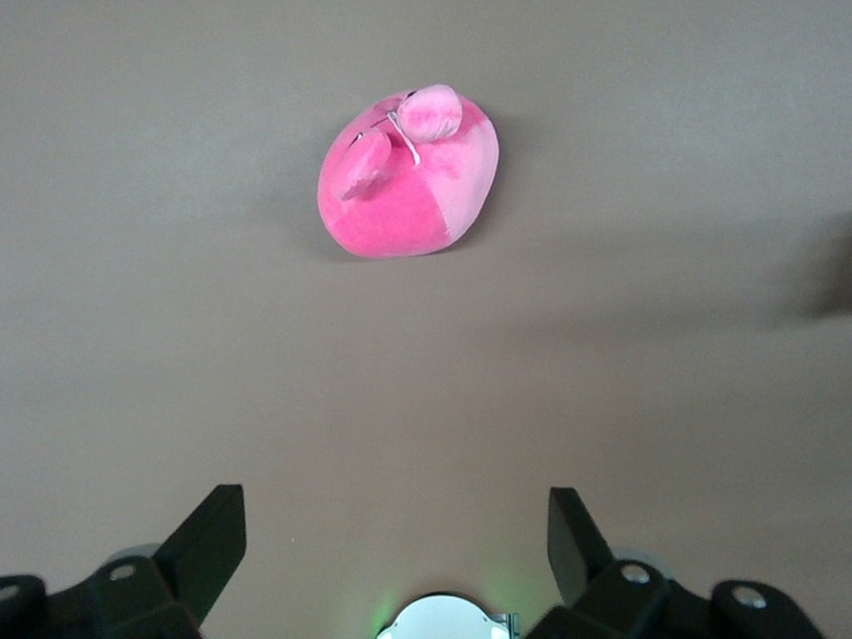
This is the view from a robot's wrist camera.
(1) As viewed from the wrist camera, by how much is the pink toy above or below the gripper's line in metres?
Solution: Up: 0.170 metres.
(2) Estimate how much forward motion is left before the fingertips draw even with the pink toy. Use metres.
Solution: About 0.311 metres.
